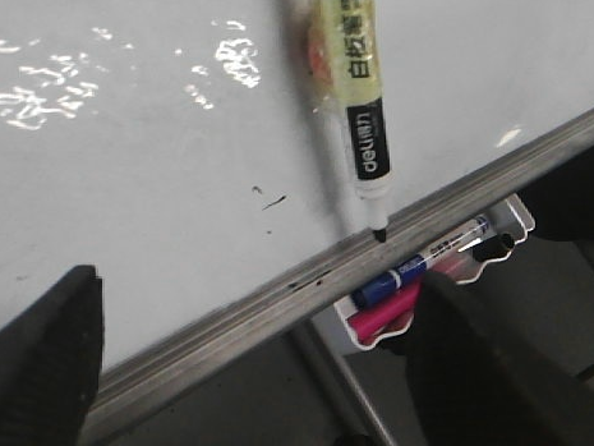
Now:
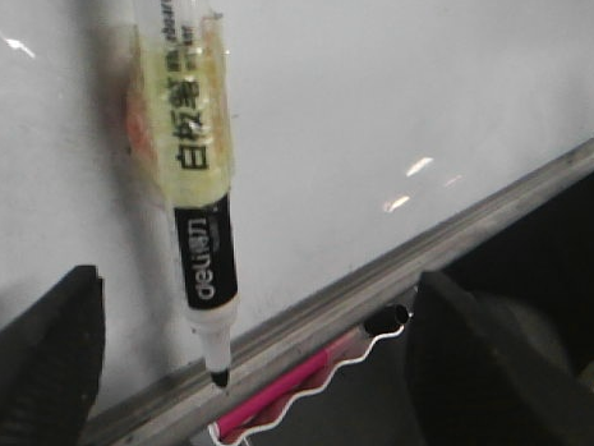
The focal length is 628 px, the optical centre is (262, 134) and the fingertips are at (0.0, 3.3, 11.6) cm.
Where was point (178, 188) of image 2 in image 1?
[350, 92]
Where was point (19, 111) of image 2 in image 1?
[242, 51]
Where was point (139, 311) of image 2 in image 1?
[319, 193]
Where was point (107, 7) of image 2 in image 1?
out of view
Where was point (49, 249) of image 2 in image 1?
[264, 144]
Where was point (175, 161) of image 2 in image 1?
[347, 73]
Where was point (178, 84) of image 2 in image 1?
[348, 19]
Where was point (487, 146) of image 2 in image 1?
[575, 71]
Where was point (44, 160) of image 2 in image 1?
[257, 83]
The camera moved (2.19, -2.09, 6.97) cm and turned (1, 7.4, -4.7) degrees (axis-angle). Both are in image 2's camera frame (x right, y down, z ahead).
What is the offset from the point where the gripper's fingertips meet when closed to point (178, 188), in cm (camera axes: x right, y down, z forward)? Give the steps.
In image 1: (350, 92)
Lens distortion: small
Without the rotation = (350, 92) rotated by (-1, -7.4, 4.7) degrees = (271, 107)
Shift in x = 271 - 178 = 93 px
Pixels from centre = 271 - 262 = 9 px
Depth = (focal length · move right - pixels from centre · move ahead) / shift = (628 · 2.19 - 9 · 6.97) / 93 = (1375.32 - 62.73) / 93 = 1312.59 / 93 = 14.1 cm
Right of the camera = (x - centre x) · depth / focal length = (178 - 262) · 14.1 / 628 = -1.9 cm
Down from the camera = (y - centre y) · depth / focal length = (188 - 134) · 14.1 / 628 = 1.2 cm
From the fingertips = (right, down, depth) - fingertips = (-1.9, 1.2, 14.1) - (0.0, 3.3, 11.6) = (-1.9, -2.1, 2.5) cm
Between the fingers? no
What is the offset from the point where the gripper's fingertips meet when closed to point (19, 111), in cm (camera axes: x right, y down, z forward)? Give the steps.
In image 1: (242, 51)
Lens distortion: small
Without the rotation = (242, 51) rotated by (-1, -7.4, 4.7) degrees = (167, 56)
Shift in x = 167 - 19 = 148 px
Pixels from centre = 167 - 262 = -95 px
Depth = (focal length · move right - pixels from centre · move ahead) / shift = (628 · 2.19 - (-95) · 6.97) / 148 = (1375.32 - (-662.15)) / 148 = 2037.47 / 148 = 13.8 cm
Right of the camera = (x - centre x) · depth / focal length = (19 - 262) · 13.8 / 628 = -5.3 cm
Down from the camera = (y - centre y) · depth / focal length = (111 - 134) · 13.8 / 628 = -0.5 cm
From the fingertips = (right, down, depth) - fingertips = (-5.3, -0.5, 13.8) - (0.0, 3.3, 11.6) = (-5.3, -3.8, 2.2) cm
Between the fingers? no
